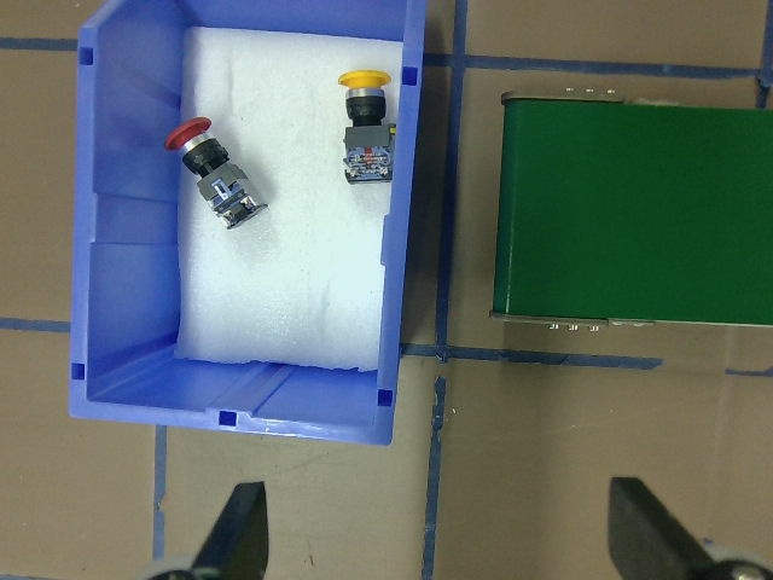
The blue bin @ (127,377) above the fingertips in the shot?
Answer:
yes
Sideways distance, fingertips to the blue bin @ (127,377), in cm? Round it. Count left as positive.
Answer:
19
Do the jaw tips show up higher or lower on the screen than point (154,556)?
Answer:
higher
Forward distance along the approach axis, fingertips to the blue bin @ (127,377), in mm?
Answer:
221
